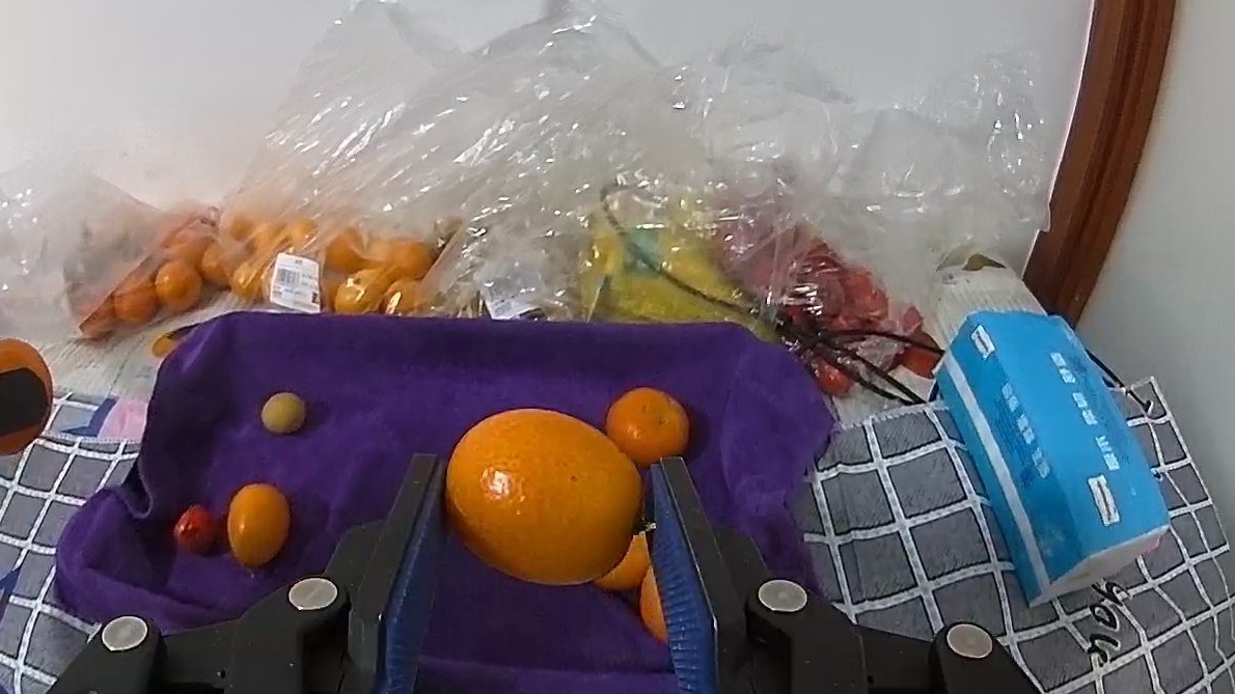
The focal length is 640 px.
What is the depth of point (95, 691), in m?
0.051
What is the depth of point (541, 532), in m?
0.106
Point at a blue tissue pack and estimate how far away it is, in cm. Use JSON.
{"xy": [1074, 497], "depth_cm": 21.0}
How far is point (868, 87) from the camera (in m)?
0.417
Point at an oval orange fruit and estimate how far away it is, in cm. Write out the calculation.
Pixel: (538, 493)
Endpoints: (452, 453), (631, 538)
Size in the image = √((631 − 452)² + (538 − 453)²) = 198 px
Physical size ≈ 3.6 cm
Depth = focal length × physical size / size in the image = 640 × 3.6 / 198 = 11.6 cm
